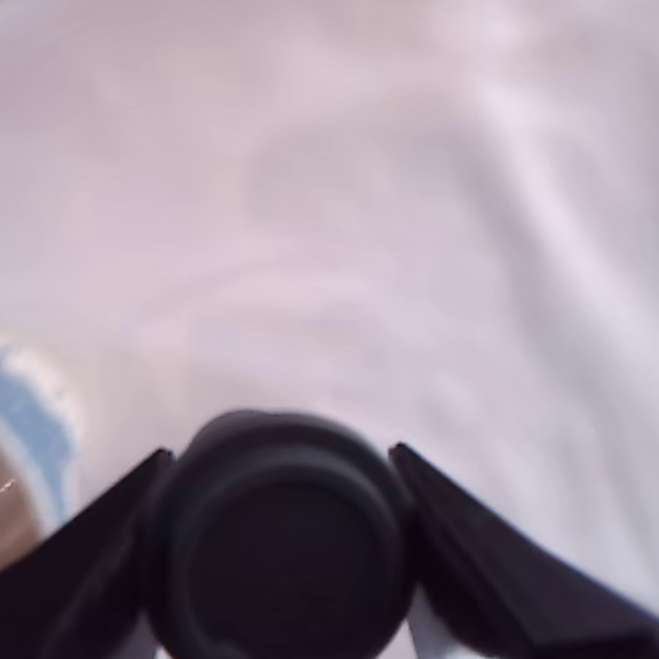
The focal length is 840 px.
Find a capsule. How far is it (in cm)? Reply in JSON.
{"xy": [284, 552], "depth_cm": 9.8}
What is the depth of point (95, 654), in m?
0.090
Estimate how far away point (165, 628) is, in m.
0.099
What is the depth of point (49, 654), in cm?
7.9
